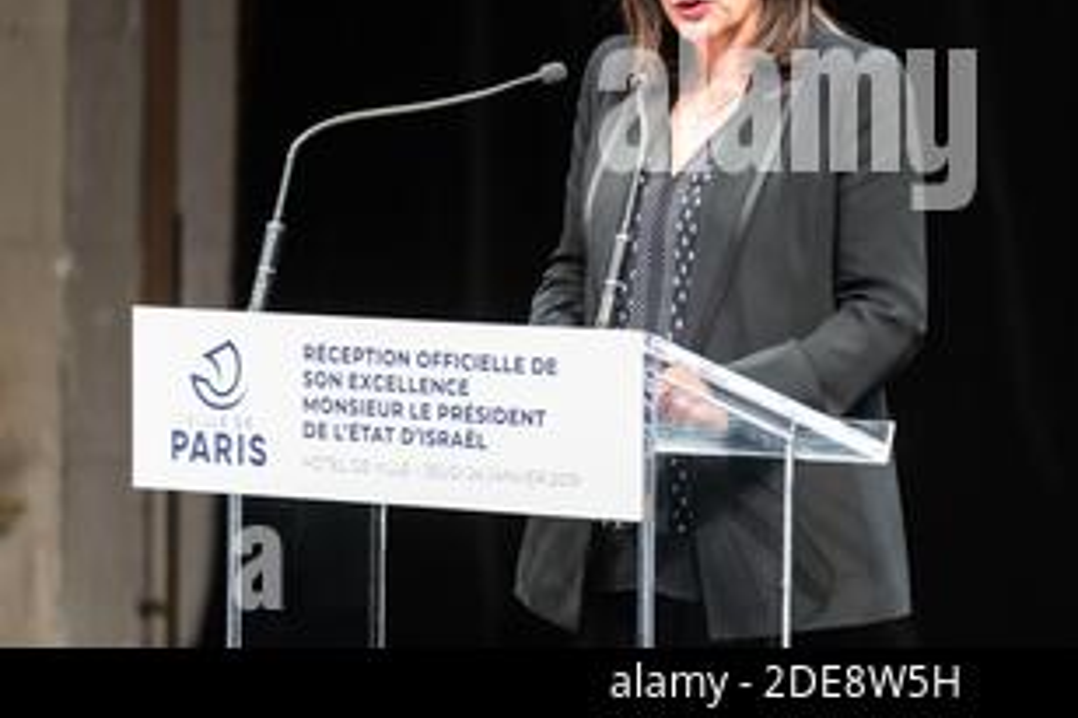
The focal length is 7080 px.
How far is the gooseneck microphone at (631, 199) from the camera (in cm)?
841.3
